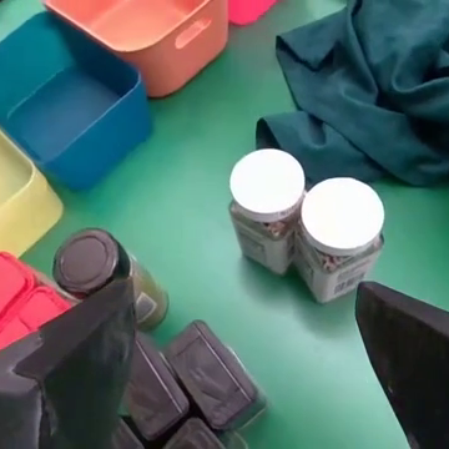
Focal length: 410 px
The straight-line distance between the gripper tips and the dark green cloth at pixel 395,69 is 0.289 m.
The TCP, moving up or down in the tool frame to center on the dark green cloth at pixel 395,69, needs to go 0.061 m up.
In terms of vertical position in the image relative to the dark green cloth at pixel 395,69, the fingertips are further down.
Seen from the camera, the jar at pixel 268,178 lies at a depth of 0.248 m.
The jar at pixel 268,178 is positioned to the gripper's right.
